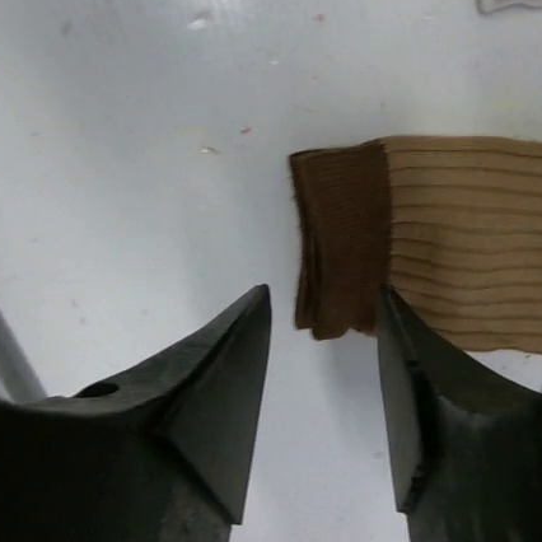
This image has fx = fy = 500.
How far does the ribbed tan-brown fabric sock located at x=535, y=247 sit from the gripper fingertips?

I'd put it at 7.9 centimeters.

